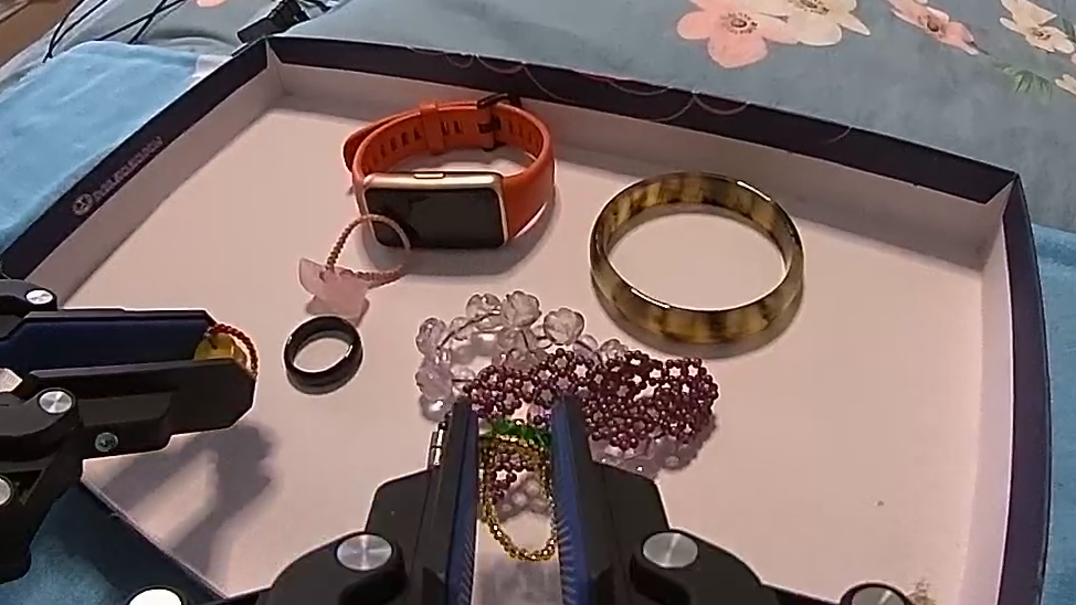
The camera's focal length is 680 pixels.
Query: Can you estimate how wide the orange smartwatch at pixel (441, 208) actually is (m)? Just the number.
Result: 0.060
